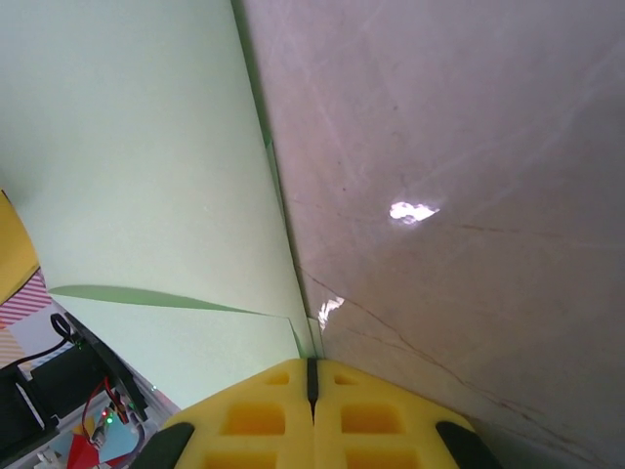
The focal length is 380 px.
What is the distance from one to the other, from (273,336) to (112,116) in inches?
2.73

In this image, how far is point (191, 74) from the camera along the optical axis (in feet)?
0.23

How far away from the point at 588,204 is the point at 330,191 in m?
0.04

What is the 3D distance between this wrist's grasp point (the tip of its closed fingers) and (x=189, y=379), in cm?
9.0

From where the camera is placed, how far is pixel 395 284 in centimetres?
6.3

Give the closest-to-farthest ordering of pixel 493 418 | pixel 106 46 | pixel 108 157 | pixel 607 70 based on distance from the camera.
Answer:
pixel 607 70 < pixel 493 418 < pixel 106 46 < pixel 108 157

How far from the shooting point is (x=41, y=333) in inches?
26.10

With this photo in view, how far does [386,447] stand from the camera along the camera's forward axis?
5.7 centimetres

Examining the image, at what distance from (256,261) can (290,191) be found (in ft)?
0.08

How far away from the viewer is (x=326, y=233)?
6.9cm

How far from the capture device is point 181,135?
0.269 ft

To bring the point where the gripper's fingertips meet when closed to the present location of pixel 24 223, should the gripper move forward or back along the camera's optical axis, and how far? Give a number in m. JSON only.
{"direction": "forward", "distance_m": 0.078}

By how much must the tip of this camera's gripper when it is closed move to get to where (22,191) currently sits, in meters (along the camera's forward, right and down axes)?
(0.071, -0.125, -0.054)

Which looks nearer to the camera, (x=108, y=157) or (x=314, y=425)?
(x=314, y=425)

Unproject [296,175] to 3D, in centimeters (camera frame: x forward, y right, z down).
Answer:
(6.8, -0.2, -1.1)

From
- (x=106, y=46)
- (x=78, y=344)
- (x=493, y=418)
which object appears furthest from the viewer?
(x=78, y=344)

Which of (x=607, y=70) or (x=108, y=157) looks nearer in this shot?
(x=607, y=70)

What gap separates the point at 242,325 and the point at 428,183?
0.242ft

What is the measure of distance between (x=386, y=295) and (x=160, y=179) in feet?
0.21

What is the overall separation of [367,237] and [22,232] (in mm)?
175

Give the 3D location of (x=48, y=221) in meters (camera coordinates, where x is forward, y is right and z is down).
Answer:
(0.163, -0.111, -0.006)

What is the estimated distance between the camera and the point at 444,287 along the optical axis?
5.6 centimetres

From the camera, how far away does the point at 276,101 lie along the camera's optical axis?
0.06 metres

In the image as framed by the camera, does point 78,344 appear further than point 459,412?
Yes

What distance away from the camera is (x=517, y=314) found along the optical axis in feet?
0.16

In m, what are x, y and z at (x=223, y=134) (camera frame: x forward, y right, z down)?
(0.074, -0.016, -0.020)

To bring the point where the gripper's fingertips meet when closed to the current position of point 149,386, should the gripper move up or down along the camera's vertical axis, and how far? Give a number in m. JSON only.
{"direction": "down", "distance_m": 0.093}
